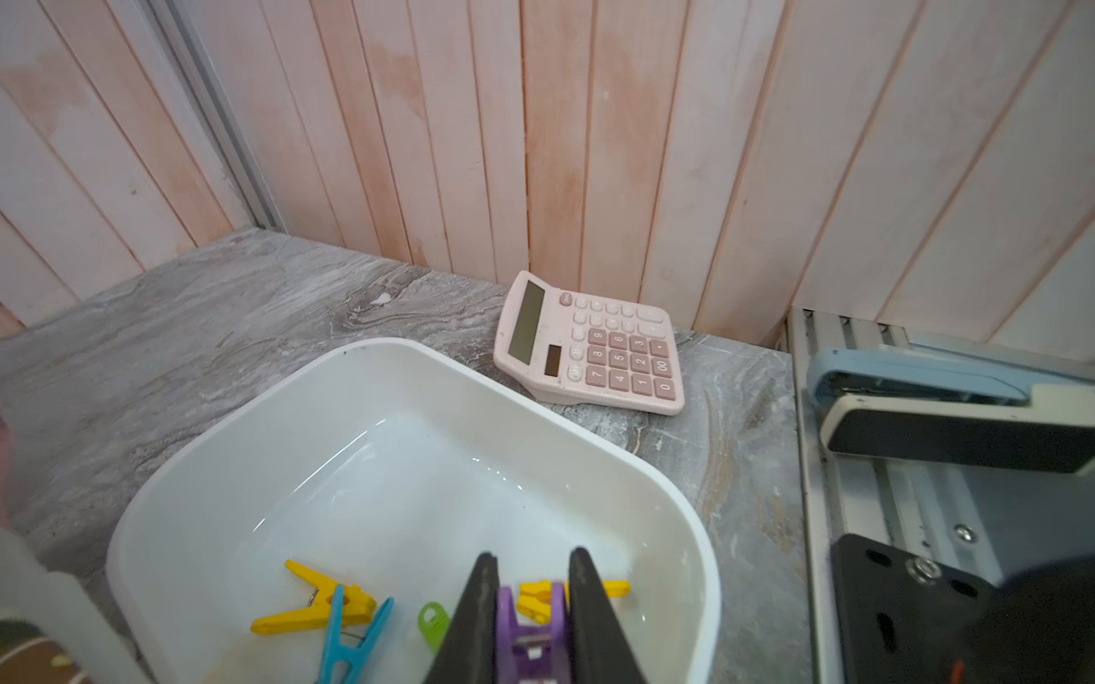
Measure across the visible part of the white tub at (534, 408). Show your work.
Actual size ~ 24.5 cm
Opposite edges: (125, 511), (694, 511)
Size in the image = 694 - 125 = 569 px
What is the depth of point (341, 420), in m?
0.25
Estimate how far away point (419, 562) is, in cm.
21.1
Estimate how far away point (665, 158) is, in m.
0.34
